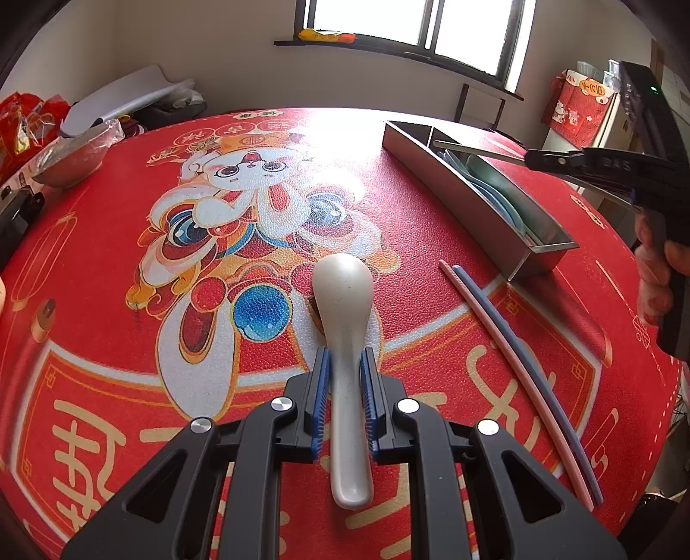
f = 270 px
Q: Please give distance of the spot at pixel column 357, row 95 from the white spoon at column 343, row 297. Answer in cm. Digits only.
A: 130.2
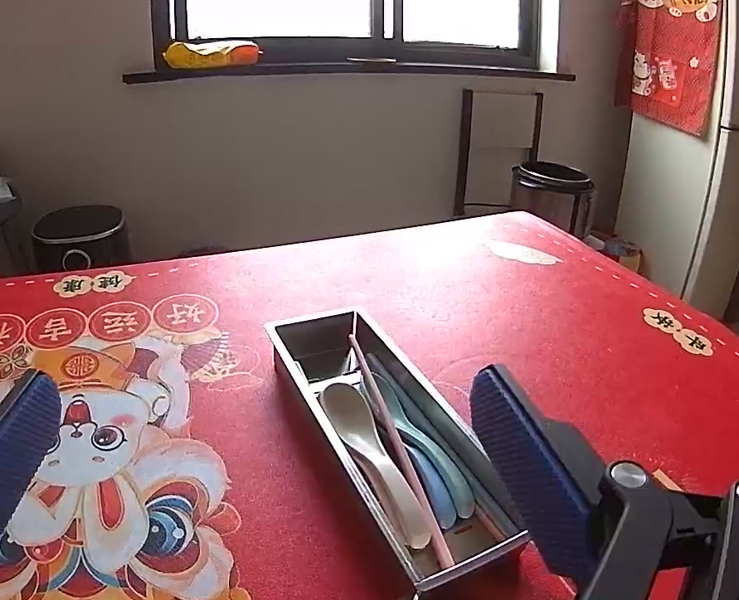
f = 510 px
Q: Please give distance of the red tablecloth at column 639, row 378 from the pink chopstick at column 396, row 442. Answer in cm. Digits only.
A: 28.1
